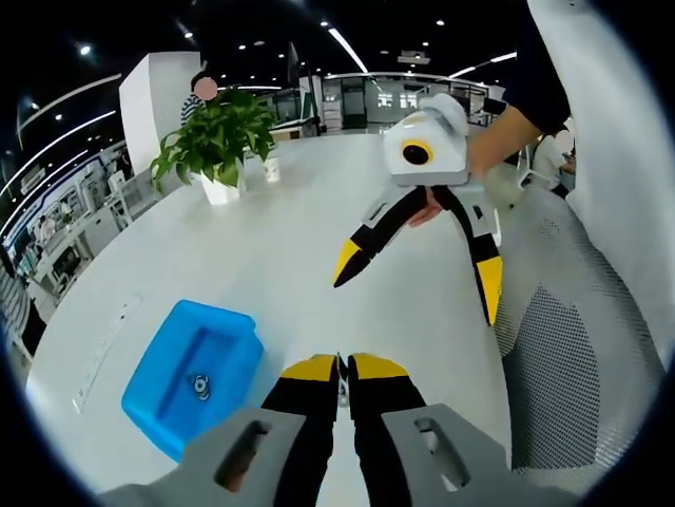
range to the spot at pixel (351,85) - 481 cm
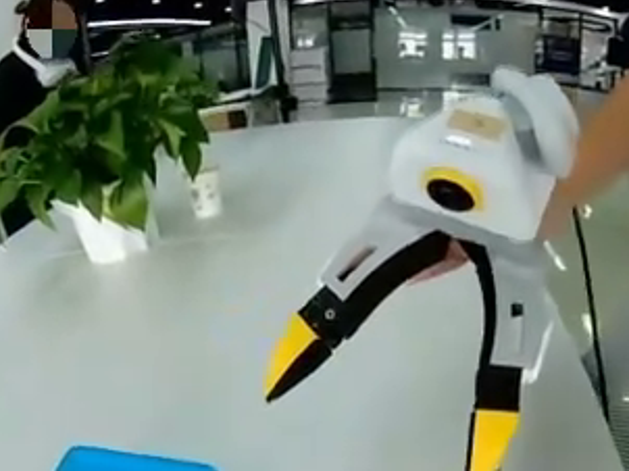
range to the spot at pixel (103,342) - 45 cm
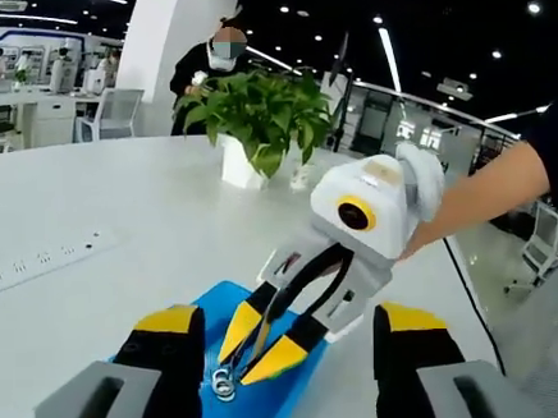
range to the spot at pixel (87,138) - 193 cm
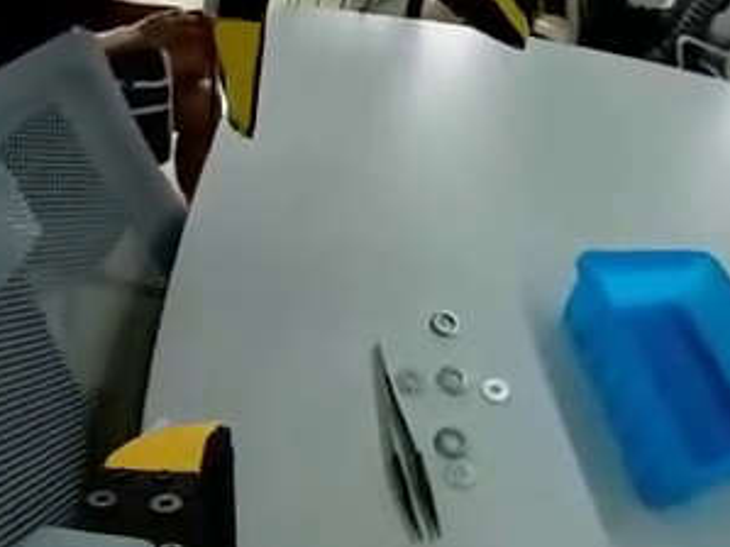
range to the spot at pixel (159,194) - 36 cm
